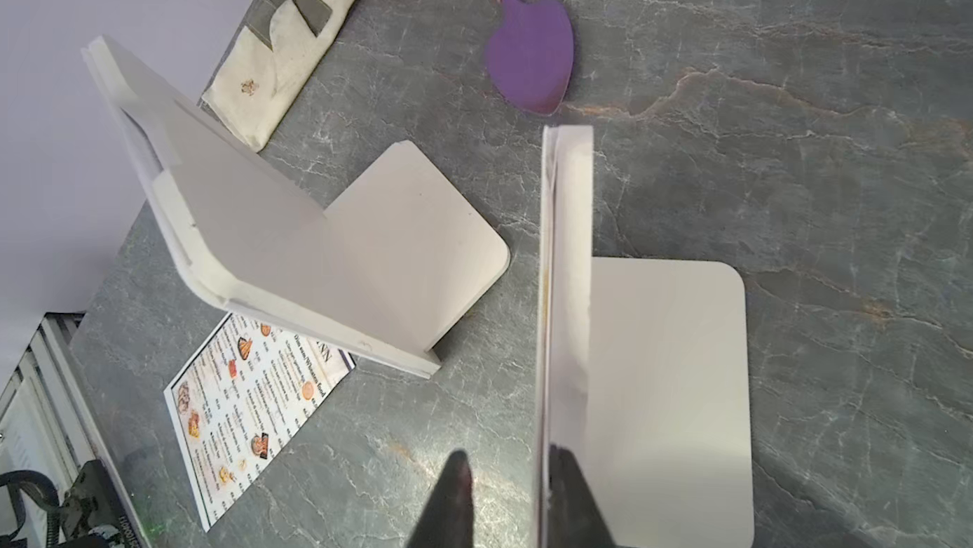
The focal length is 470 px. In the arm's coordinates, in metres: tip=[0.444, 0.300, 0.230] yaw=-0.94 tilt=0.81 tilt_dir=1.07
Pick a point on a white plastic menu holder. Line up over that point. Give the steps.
White plastic menu holder: pixel (643, 351)
Going straight down, the gripper lands at: (651, 393)
Error right in the picture ≈ -0.003 m
Error up in the picture ≈ 0.022 m
Picture right, in the arm's axes = (cos(yaw), sin(yaw)) = (cos(-0.94), sin(-0.94)) = (0.590, -0.808)
Picture up, in the arm's axes = (-sin(yaw), cos(yaw)) = (0.808, 0.590)
Move = error right × picture right + error up × picture up = -0.003 × (0.590, -0.808) + 0.022 × (0.808, 0.590) = (0.016, 0.015) m
Target = tip + move = (0.444, 0.300) + (0.016, 0.015) = (0.460, 0.315) m
Distance to move = √(0.016² + 0.015²) = 0.022 m
Lined up to begin with (within 0.02 m)? 0.022 ≥ 0.02, so no
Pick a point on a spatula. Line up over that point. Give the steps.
Spatula: pixel (531, 44)
Going straight down, the gripper lands at: (651, 393)
Error right in the picture ≈ -0.073 m
Error up in the picture ≈ 0.234 m
Picture right, in the arm's axes = (cos(yaw), sin(yaw)) = (cos(-0.94), sin(-0.94)) = (0.590, -0.808)
Picture up, in the arm's axes = (-sin(yaw), cos(yaw)) = (0.808, 0.590)
Move = error right × picture right + error up × picture up = -0.073 × (0.590, -0.808) + 0.234 × (0.808, 0.590) = (0.146, 0.197) m
Target = tip + move = (0.444, 0.300) + (0.146, 0.197) = (0.590, 0.497) m
Distance to move = √(0.146² + 0.197²) = 0.245 m
Lined up to begin with (within 0.02 m)? 0.245 ≥ 0.02, so no
